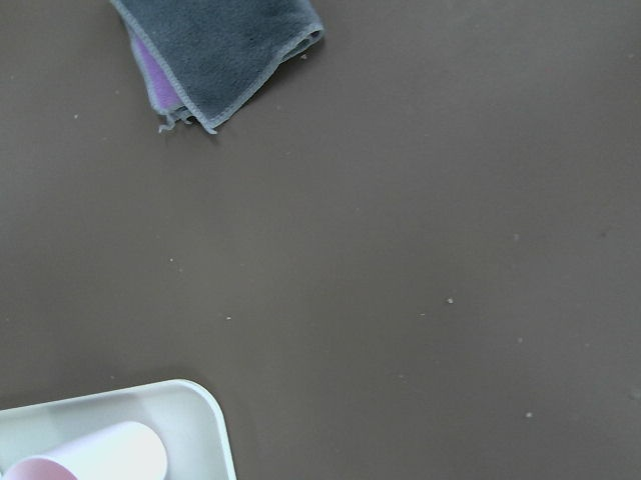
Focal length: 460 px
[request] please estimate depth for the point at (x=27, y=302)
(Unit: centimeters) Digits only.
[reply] 37.4
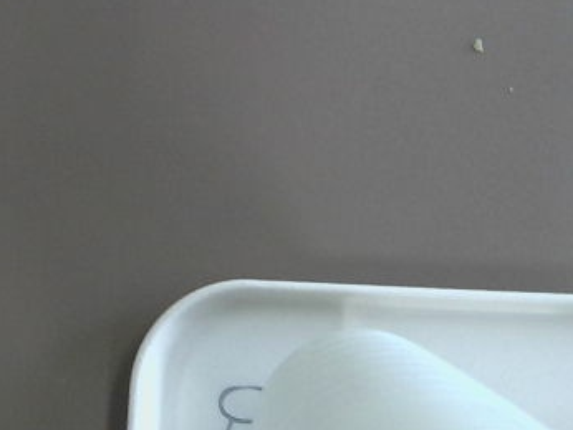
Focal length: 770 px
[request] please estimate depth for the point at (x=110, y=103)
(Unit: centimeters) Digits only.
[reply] 24.9
